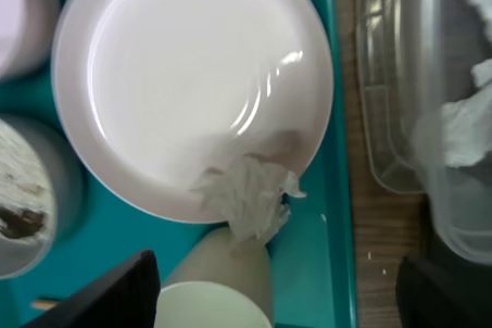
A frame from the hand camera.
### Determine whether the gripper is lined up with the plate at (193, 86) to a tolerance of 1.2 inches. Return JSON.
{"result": false}

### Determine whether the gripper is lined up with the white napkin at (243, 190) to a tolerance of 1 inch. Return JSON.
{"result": false}

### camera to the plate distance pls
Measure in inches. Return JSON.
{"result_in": 9.7}

